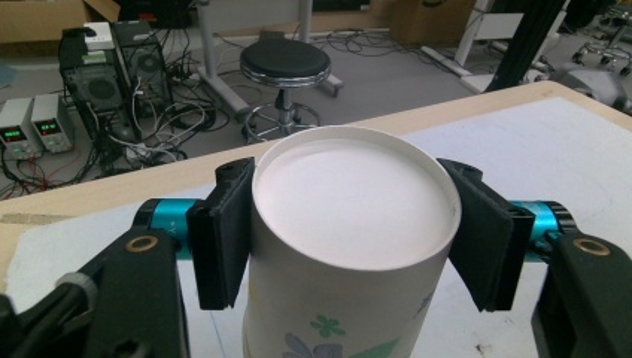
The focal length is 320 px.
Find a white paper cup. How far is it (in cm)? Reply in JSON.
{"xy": [356, 217], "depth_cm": 8.7}
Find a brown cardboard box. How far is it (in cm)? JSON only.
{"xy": [424, 26], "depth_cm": 241.3}
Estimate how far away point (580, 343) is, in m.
0.055
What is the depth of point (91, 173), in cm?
121.6
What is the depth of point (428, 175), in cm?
10.1
